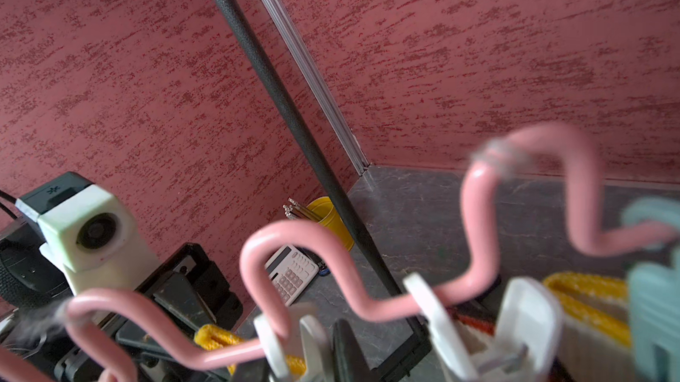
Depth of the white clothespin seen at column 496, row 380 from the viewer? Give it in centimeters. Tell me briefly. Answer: Roughly 7.8 centimeters.
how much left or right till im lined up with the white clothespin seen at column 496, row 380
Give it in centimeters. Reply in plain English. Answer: 5.3 centimeters to the right to line up with the white clothespin seen at column 496, row 380.
